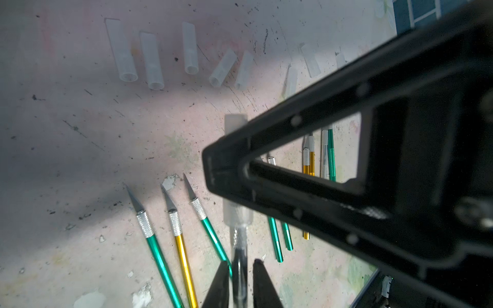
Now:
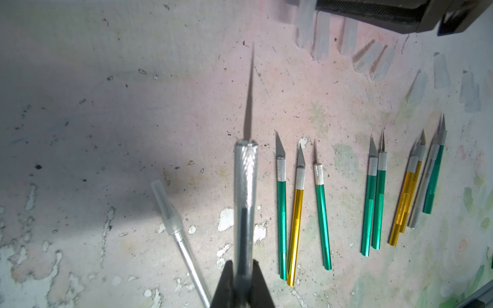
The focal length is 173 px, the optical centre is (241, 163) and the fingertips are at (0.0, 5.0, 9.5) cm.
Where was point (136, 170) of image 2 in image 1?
out of view
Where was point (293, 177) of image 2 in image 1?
[168, 223]
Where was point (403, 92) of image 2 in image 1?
[277, 91]
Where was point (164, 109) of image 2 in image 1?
out of view
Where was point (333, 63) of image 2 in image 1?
[182, 86]
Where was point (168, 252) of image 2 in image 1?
out of view
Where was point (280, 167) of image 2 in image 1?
[142, 222]
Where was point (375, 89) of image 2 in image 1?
[245, 98]
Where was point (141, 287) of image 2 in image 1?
out of view
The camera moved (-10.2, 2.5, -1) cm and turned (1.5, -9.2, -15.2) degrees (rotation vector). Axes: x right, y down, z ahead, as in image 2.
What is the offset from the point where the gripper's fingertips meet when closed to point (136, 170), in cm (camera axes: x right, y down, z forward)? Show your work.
In image 1: out of view, so can't triangulate
Depth by eye ≈ 12.6 cm
Right of the camera = (x − centre x) × depth / focal length = (136 − 241) × 12.6 / 173 = -7.6 cm
Down from the camera = (y − centre y) × depth / focal length = (170 − 163) × 12.6 / 173 = 0.5 cm
From the fingertips = (right, down, depth) − fingertips = (-7.6, 0.5, 12.6) − (0.0, 5.0, 9.5) = (-7.6, -4.5, 3.1) cm
Between the fingers? no
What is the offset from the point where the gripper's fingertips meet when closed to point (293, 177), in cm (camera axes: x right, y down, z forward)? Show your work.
In image 1: (168, 223)
Lens distortion: small
Without the rotation = (168, 223) rotated by (-1.5, 9.2, 15.2) degrees = (185, 208)
Shift in x = 185 − 293 = -108 px
Pixels from centre = 185 − 241 = -56 px
Depth = (focal length × move right − pixels from centre × move ahead) / shift = (173 × (-10.2) − (-56) × (-1)) / (-108) = (-1764.6 − 56) / (-108) = -1820.6 / (-108) = 16.9 cm
Right of the camera = (x − centre x) × depth / focal length = (293 − 241) × 16.9 / 173 = 5.1 cm
Down from the camera = (y − centre y) × depth / focal length = (177 − 163) × 16.9 / 173 = 1.4 cm
From the fingertips = (right, down, depth) − fingertips = (5.1, 1.4, 16.9) − (0.0, 5.0, 9.5) = (5.1, -3.6, 7.4) cm
Between the fingers? no
